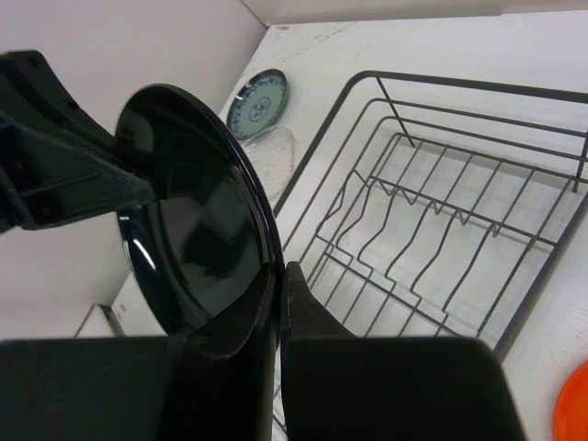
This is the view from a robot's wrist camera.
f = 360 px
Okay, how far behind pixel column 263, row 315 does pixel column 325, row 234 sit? I'd say 392 millimeters.
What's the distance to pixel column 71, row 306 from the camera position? That's 780 millimeters.
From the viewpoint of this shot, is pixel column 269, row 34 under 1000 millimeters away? Yes
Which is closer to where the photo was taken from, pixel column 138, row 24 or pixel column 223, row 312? Pixel column 223, row 312 is in front.
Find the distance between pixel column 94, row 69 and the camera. 646 millimeters, roughly.
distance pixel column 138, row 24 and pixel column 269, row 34 The distance is about 254 millimeters.
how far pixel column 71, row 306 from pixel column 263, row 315 Roughly 855 millimeters in a straight line.
